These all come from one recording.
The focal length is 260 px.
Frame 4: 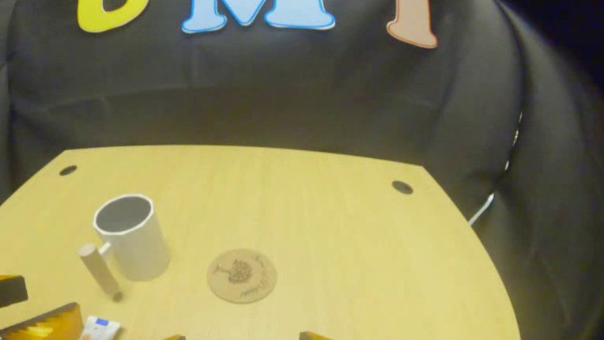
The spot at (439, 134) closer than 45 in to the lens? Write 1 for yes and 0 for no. 1
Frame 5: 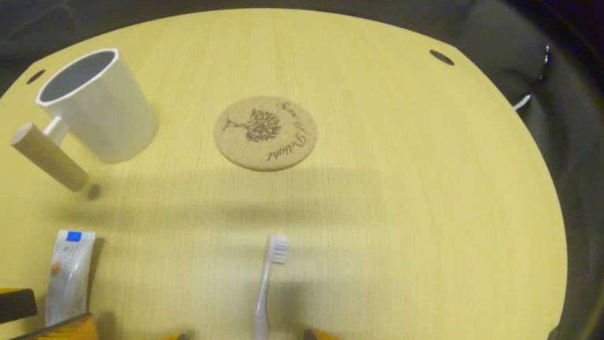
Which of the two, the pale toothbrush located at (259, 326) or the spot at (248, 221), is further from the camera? the spot at (248, 221)
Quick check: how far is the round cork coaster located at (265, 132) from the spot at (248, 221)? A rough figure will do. 3 in
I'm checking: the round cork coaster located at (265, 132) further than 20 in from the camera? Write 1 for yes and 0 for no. 0
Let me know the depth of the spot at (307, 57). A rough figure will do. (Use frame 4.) 21 in
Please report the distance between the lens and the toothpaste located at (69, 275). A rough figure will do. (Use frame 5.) 4 in
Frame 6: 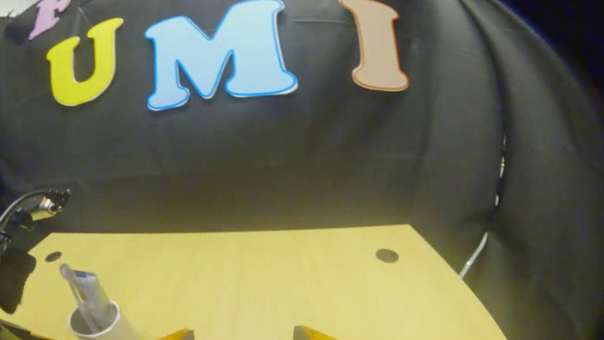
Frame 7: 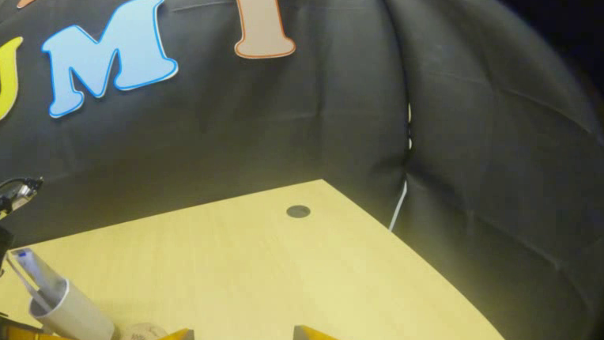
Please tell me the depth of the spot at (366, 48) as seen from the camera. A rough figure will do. 22 in
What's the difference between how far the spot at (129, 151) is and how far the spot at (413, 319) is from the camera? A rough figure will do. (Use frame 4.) 13 in
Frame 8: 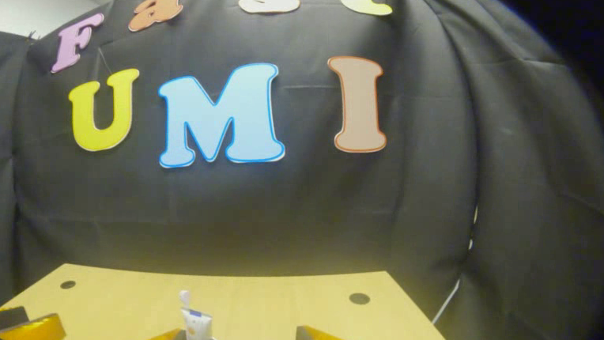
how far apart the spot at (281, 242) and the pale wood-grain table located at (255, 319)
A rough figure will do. 10 in
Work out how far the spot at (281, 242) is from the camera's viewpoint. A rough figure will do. 26 in
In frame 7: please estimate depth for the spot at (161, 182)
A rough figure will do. 22 in
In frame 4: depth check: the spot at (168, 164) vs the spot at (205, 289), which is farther the spot at (168, 164)
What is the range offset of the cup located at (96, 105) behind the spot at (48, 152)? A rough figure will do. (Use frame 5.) 1 in
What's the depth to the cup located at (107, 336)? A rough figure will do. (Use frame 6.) 6 in
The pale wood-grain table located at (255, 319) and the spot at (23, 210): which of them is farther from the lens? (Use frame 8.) the spot at (23, 210)
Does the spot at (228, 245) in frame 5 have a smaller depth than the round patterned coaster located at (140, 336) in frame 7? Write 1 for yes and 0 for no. 1
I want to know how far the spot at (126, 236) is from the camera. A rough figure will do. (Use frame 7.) 18 in
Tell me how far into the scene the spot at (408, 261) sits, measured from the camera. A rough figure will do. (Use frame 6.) 19 in
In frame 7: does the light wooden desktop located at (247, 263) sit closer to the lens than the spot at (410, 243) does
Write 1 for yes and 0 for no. 1
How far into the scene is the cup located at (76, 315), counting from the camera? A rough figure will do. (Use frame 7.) 6 in
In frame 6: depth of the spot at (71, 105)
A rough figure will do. 18 in
